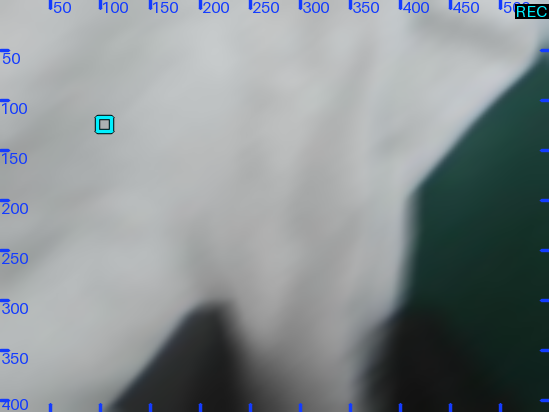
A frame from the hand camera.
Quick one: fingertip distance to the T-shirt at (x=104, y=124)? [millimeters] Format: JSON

{"answer_mm": 48}

